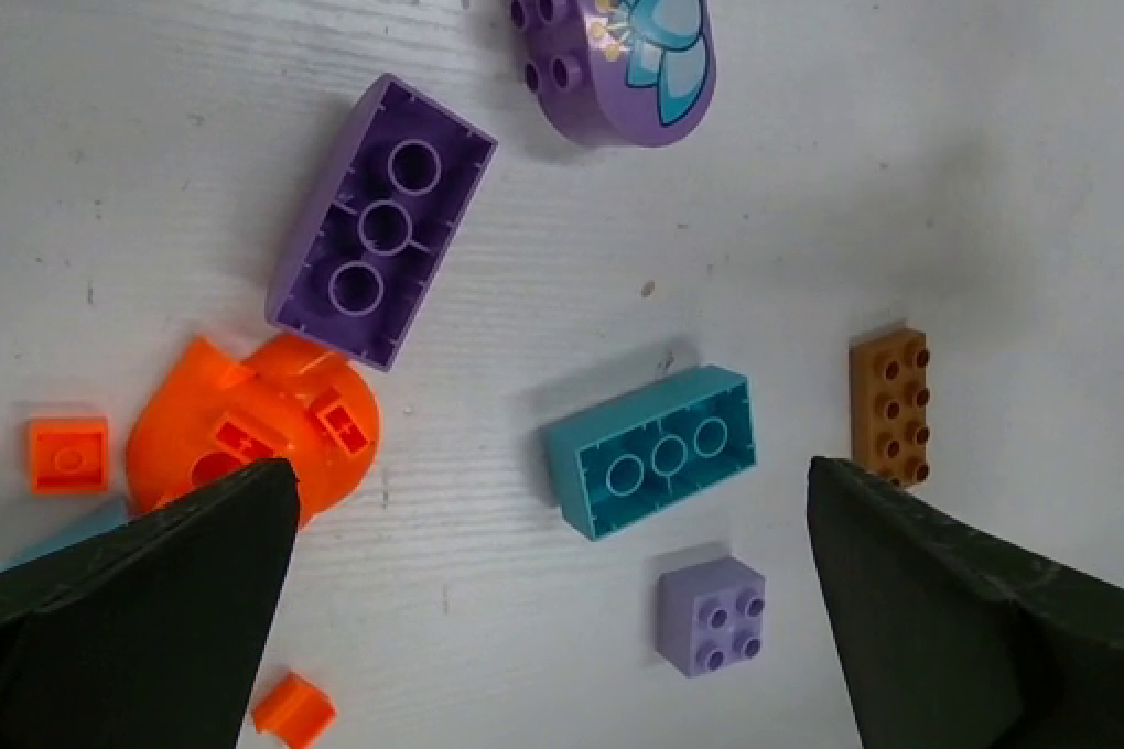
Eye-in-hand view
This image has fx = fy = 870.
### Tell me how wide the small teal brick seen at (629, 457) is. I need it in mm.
I'd say 36 millimeters.

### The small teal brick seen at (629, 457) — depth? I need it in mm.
Looks like 255 millimeters.

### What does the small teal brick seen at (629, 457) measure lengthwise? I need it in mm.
Looks like 66 millimeters.

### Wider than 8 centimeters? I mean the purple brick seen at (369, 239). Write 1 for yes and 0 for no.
0

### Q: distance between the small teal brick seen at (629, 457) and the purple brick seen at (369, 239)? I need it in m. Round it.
About 0.10 meters, straight-line.

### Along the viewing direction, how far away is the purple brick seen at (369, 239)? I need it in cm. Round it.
21 centimeters.

